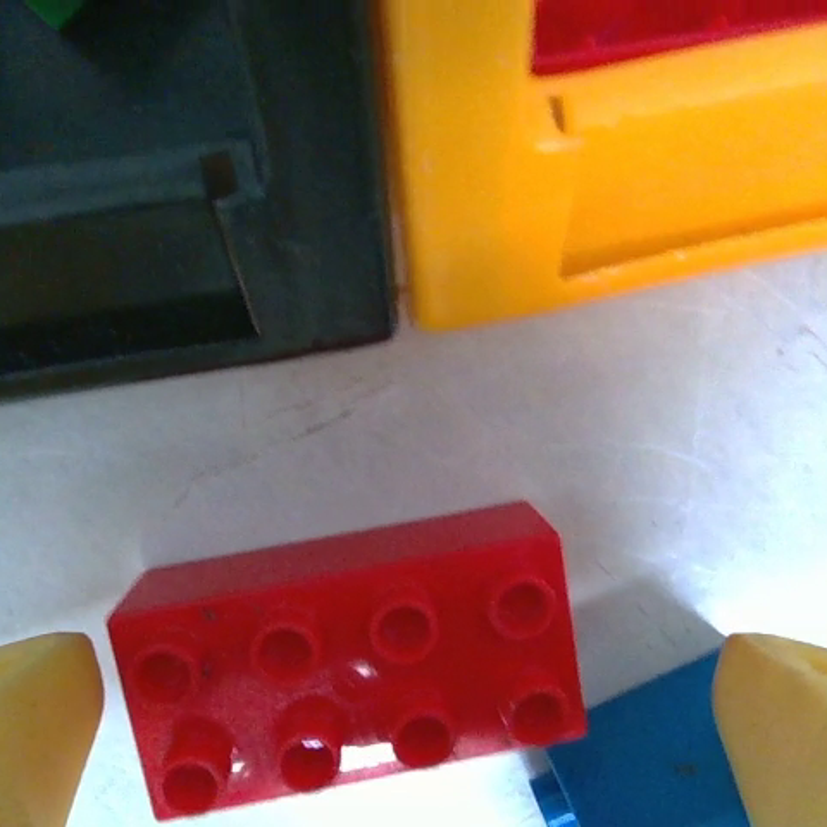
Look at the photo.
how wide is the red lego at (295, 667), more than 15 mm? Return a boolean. true
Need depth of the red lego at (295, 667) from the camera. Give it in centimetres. roughly 9.2 cm
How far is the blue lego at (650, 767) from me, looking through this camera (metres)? roughly 0.102 m
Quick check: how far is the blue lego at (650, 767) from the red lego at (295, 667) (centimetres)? roughly 5.7 cm
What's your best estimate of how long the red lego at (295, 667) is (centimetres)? roughly 6.2 cm
